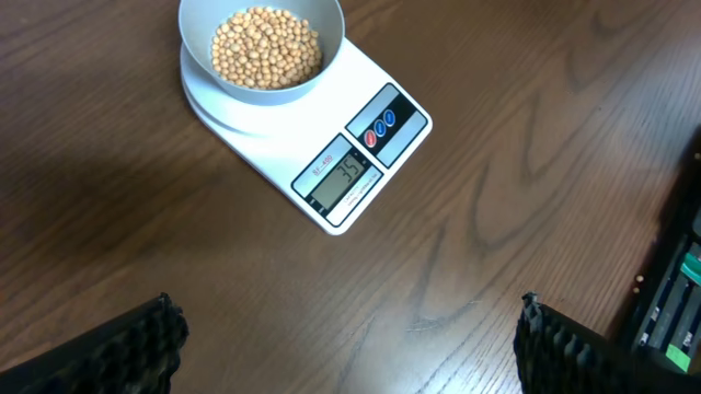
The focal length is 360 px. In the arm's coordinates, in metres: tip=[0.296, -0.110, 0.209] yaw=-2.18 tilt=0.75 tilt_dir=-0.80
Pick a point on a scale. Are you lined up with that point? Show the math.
Scale: pixel (330, 142)
Spot straight below the gripper: (308, 305)
Gap right in the image ≈ 0.012 m
Gap up in the image ≈ 0.139 m
Image right, in the arm's axes = (cos(yaw), sin(yaw)) = (cos(-2.18), sin(-2.18)) = (-0.572, -0.820)
Image up, in the arm's axes = (-sin(yaw), cos(yaw)) = (0.820, -0.572)
Move = gap right · image right + gap up · image up = 0.012 · (-0.572, -0.820) + 0.139 · (0.820, -0.572) = (0.107, -0.089) m
Target = tip + move = (0.296, -0.110) + (0.107, -0.089) = (0.403, -0.199) m
Distance to move = √(0.107² + (-0.089)²) = 0.139 m
Lined up (within 0.02 m)? 0.139 ≥ 0.02, so no
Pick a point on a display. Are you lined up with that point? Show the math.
Display: pixel (346, 173)
Spot straight below the gripper: (308, 305)
Gap right in the image ≈ 0.028 m
Gap up in the image ≈ 0.112 m
Image right, in the arm's axes = (cos(yaw), sin(yaw)) = (cos(-2.18), sin(-2.18)) = (-0.572, -0.820)
Image up, in the arm's axes = (-sin(yaw), cos(yaw)) = (0.820, -0.572)
Move = gap right · image right + gap up · image up = 0.028 · (-0.572, -0.820) + 0.112 · (0.820, -0.572) = (0.076, -0.087) m
Target = tip + move = (0.296, -0.110) + (0.076, -0.087) = (0.372, -0.197) m
Distance to move = √(0.076² + (-0.087)²) = 0.116 m
Lined up (within 0.02 m)? 0.116 ≥ 0.02, so no
